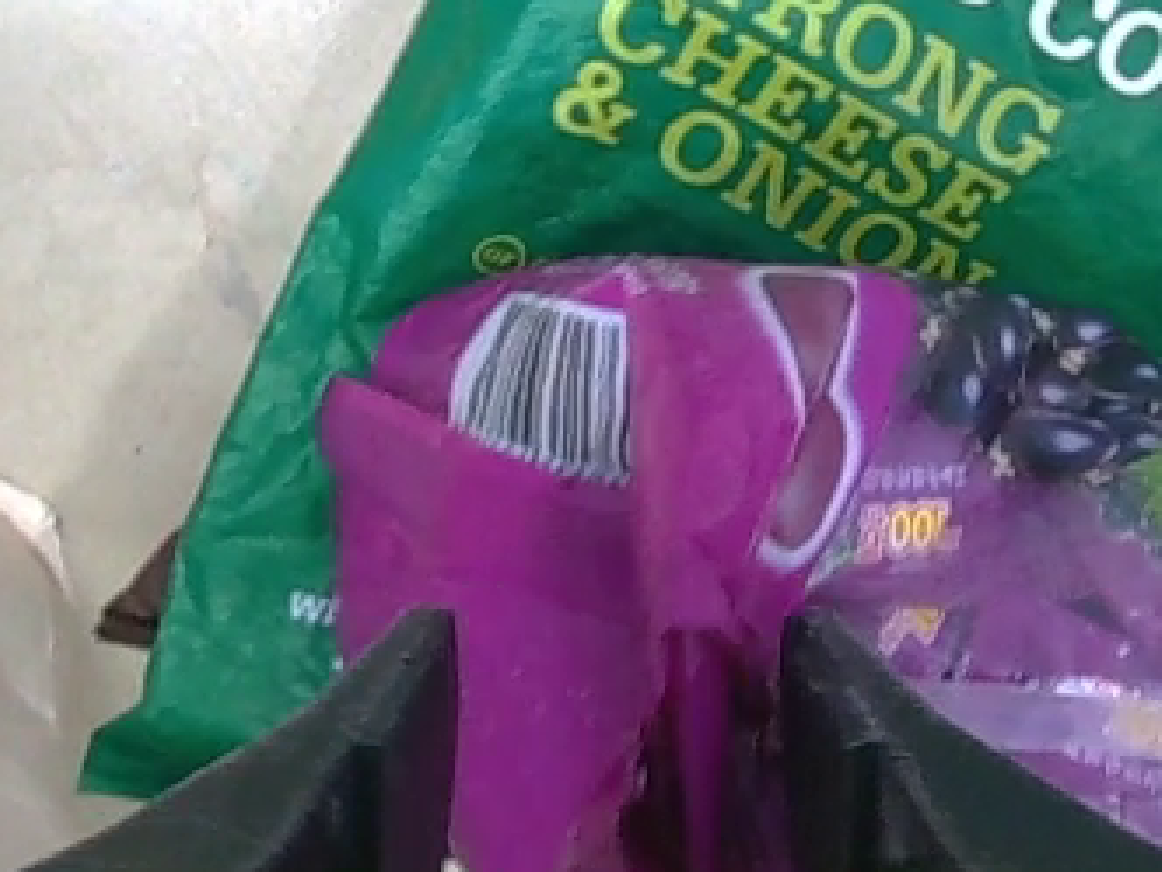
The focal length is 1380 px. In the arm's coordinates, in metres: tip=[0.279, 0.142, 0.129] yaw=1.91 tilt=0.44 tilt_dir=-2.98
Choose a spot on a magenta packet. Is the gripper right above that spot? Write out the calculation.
Magenta packet: pixel (621, 460)
Going straight down, the gripper lands at: (621, 640)
Offset right in the image ~ 0.001 m
Offset up in the image ~ 0.015 m
Image right, in the arm's axes = (cos(yaw), sin(yaw)) = (cos(1.91), sin(1.91)) = (-0.333, 0.943)
Image up, in the arm's axes = (-sin(yaw), cos(yaw)) = (-0.943, -0.333)
Move = offset right * image right + offset up * image up = 0.001 * (-0.333, 0.943) + 0.015 * (-0.943, -0.333) = (-0.014, -0.004) m
New position = tip + move = (0.279, 0.142) + (-0.014, -0.004) = (0.265, 0.138) m
Length of the move = sqrt((-0.014)**2 + (-0.004)**2) = 0.015 m
Lined up (within 0.02 m)? 0.015 < 0.02, so yes
